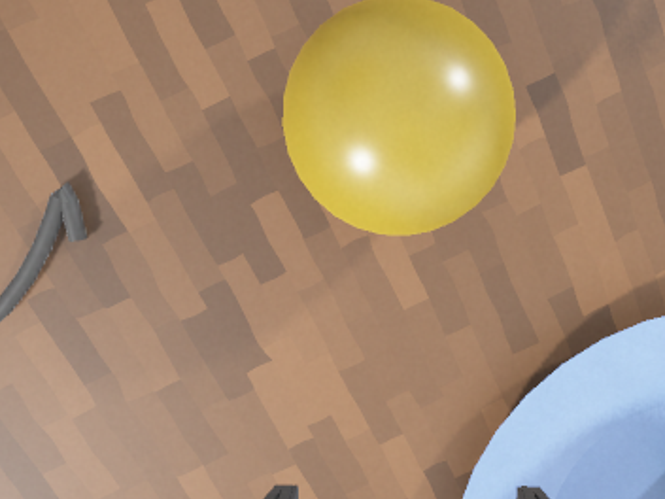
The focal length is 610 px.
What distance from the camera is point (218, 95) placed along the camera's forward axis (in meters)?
0.209

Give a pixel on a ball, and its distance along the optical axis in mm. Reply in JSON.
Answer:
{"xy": [399, 114], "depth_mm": 145}

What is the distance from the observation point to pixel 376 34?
0.149 metres

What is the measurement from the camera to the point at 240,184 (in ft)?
0.703

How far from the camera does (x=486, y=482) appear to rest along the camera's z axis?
0.727 ft

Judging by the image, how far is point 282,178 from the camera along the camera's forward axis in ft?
0.702
